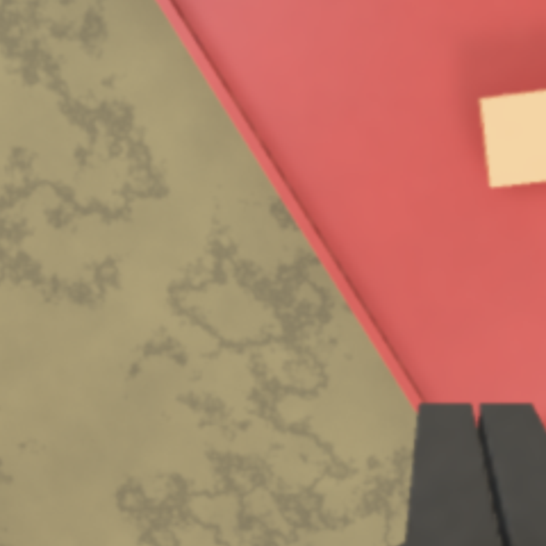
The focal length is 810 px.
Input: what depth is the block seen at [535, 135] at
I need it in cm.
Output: around 31.0 centimeters
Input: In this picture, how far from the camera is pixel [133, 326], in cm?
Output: around 39.0 centimeters
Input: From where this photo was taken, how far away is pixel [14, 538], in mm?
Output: around 430 millimeters
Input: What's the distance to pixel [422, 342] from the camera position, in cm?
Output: around 36.1 centimeters
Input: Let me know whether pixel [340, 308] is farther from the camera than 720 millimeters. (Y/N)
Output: N
